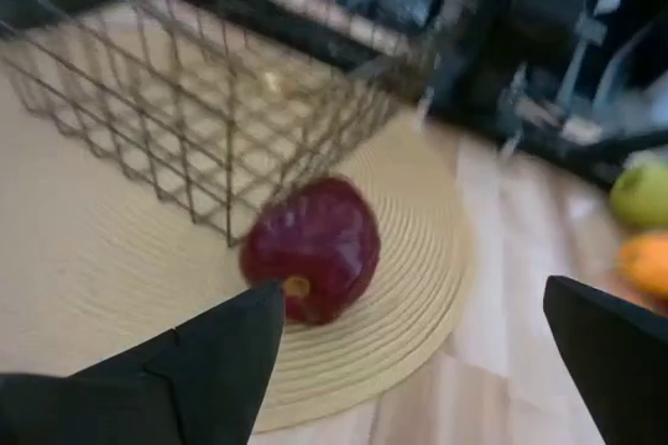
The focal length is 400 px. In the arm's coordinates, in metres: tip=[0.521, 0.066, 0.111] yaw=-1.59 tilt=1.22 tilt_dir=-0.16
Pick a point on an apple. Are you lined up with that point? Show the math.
Apple: pixel (309, 249)
Going straight down, the gripper lands at: (314, 443)
Gap right in the image: about -0.024 m
Gap up in the image: about 0.062 m
Image right, in the arm's axes = (cos(yaw), sin(yaw)) = (cos(-1.59), sin(-1.59)) = (-0.019, -1.000)
Image up, in the arm's axes = (-sin(yaw), cos(yaw)) = (1.000, -0.019)
Move = gap right * image right + gap up * image up = -0.024 * (-0.019, -1.000) + 0.062 * (1.000, -0.019) = (0.062, 0.023) m
Goal = tip + move = (0.521, 0.066) + (0.062, 0.023) = (0.583, 0.089) m
Distance to move = sqrt(0.062^2 + 0.023^2) = 0.066 m
Lined up (within 0.02 m)? 0.066 >= 0.02, so no
